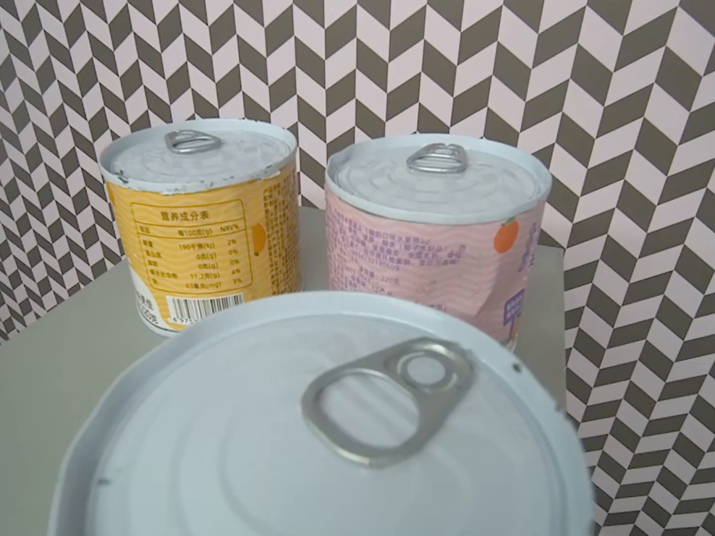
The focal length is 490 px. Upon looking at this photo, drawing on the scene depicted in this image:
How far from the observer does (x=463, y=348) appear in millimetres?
103

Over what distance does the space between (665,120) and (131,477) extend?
400 millimetres

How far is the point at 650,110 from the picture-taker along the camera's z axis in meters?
0.364

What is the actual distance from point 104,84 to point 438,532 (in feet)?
1.729

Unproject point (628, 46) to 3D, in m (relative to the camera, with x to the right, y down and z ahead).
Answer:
(0.179, -0.139, 0.352)

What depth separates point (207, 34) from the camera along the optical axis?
0.426 metres

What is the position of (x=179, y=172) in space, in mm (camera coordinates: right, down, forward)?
(-65, -32, 171)

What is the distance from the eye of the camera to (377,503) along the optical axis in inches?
2.95

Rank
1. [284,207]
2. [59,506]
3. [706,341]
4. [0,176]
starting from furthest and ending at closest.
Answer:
[0,176], [706,341], [284,207], [59,506]

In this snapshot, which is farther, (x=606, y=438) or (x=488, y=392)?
(x=606, y=438)

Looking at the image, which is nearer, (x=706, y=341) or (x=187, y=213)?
(x=187, y=213)

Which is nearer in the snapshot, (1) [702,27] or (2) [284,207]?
(2) [284,207]

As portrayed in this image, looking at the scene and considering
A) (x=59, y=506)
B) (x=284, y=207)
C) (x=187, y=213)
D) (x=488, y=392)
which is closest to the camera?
(x=59, y=506)

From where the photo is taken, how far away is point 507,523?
0.076 meters

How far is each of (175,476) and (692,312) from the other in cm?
44.7

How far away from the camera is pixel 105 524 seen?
7.1 cm

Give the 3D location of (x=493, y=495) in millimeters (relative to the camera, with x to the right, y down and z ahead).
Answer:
(21, 34, 79)

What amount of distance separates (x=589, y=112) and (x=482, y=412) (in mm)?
343

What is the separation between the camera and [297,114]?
0.436 metres

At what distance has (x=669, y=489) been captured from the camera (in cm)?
49.1

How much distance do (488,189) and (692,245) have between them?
0.292 metres

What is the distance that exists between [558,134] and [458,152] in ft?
0.690

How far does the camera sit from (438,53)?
388 millimetres
